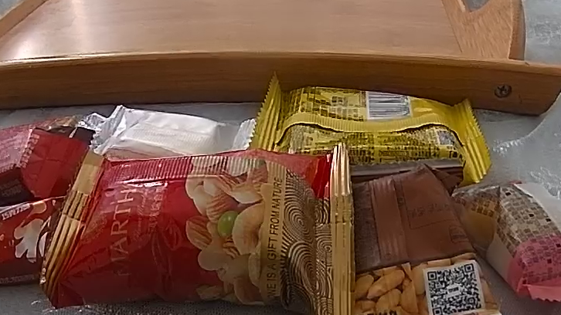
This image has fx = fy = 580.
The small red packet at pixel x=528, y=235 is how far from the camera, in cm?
Roughly 16.1 cm.
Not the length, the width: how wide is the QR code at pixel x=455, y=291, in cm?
Roughly 1.5 cm.
